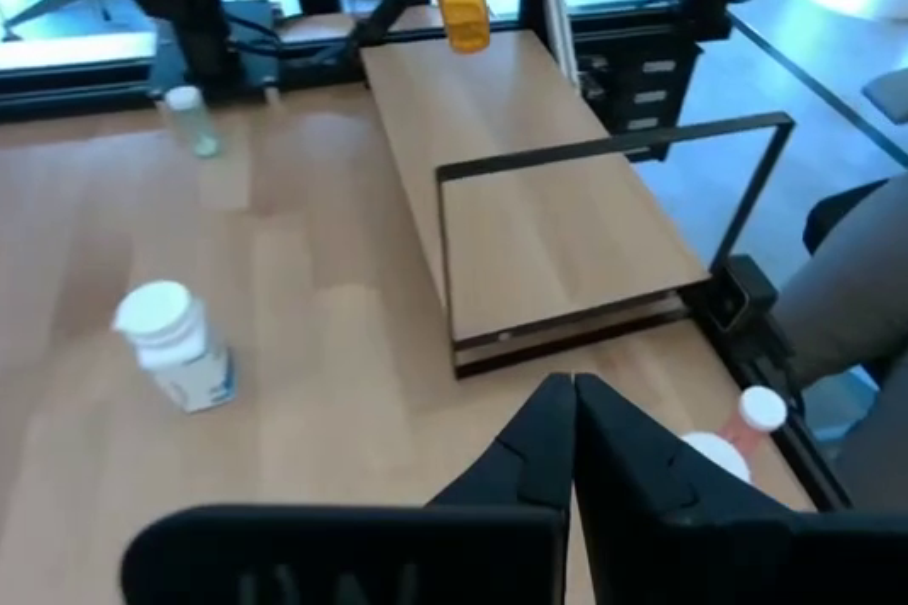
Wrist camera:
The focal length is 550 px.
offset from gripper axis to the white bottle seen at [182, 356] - Left: 21.4cm / down: 8.5cm
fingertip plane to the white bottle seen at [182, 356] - 19.9cm
